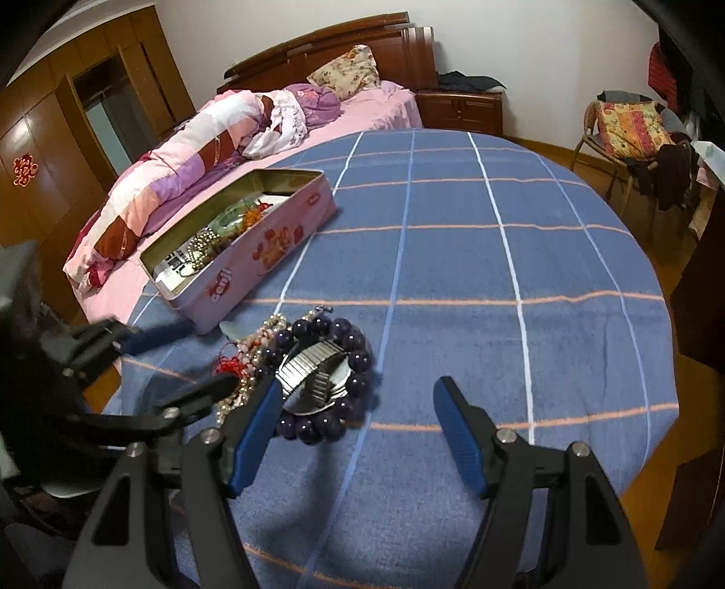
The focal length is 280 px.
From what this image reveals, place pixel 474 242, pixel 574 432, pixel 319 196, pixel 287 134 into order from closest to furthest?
pixel 574 432 → pixel 474 242 → pixel 319 196 → pixel 287 134

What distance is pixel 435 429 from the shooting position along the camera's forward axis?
0.13 meters

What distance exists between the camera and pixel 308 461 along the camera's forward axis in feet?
0.45

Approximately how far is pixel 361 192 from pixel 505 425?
0.905ft

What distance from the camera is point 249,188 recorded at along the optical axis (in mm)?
344

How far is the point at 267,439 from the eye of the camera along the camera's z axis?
0.295ft

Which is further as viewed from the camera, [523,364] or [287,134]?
[287,134]

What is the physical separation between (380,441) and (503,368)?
0.08 m

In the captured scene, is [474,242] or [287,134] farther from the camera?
[287,134]

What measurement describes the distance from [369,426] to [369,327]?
0.225ft

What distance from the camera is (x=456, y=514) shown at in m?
0.10

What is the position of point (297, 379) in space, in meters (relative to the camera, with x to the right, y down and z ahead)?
(-0.031, 0.039, 0.151)

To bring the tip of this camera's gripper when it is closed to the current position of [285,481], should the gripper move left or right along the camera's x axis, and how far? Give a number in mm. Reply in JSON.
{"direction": "left", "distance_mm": 38}

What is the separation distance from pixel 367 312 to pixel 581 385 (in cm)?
15.2

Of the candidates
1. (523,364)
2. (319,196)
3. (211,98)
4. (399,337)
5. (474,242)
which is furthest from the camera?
(211,98)

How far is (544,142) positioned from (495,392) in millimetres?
2207

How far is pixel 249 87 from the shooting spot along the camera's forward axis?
1714mm

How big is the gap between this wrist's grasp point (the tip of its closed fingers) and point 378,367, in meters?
0.04

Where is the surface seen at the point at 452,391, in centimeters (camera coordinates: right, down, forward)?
(3.8, 3.1, 9.9)

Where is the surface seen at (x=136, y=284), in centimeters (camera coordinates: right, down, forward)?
(-62.0, -7.3, 61.6)

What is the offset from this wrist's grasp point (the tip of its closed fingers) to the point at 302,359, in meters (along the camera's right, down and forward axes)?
(-0.031, -0.007, 0.030)

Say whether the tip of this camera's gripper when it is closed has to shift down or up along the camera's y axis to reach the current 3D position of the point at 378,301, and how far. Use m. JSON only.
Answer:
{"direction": "up", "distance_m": 0.043}

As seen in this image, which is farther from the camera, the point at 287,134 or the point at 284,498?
the point at 287,134

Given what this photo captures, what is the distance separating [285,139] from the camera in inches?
36.34

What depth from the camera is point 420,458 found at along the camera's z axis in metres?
0.12

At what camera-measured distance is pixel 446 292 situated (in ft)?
0.63

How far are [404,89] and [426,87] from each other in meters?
0.14
